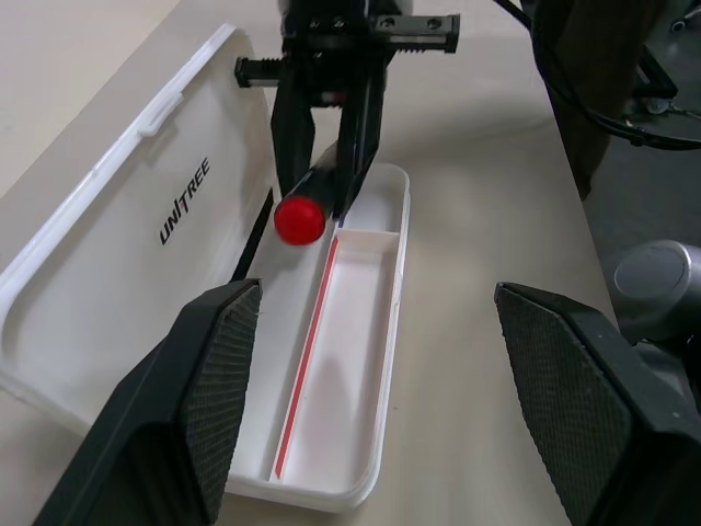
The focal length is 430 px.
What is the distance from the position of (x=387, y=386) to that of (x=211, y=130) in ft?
0.471

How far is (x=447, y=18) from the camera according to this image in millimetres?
174

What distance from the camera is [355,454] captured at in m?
0.178

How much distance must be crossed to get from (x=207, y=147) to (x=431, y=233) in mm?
133

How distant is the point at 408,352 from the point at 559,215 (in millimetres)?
137

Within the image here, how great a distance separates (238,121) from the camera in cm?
22.6

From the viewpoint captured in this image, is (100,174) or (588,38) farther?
(588,38)

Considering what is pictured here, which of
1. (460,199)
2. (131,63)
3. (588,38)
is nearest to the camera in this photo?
(460,199)

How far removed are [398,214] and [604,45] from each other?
0.835m

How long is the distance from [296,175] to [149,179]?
0.065 m

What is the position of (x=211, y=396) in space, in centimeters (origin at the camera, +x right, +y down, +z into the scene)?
(-2.2, 2.1, 6.8)

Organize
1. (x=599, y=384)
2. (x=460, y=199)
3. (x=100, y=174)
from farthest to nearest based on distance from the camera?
(x=460, y=199) > (x=100, y=174) > (x=599, y=384)

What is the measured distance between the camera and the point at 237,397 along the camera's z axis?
8.2cm

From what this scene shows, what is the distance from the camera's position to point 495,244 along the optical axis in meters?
0.250

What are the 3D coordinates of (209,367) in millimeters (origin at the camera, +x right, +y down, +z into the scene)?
(-22, 16, 67)

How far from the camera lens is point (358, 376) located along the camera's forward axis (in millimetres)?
200

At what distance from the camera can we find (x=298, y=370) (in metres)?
0.200

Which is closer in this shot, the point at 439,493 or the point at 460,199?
the point at 439,493

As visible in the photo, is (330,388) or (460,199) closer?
(330,388)

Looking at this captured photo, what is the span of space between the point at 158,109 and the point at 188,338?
114 millimetres

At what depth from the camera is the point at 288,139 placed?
20.0cm

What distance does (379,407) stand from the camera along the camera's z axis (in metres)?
0.175

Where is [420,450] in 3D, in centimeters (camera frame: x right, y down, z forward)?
(2.9, 7.7, 17.8)
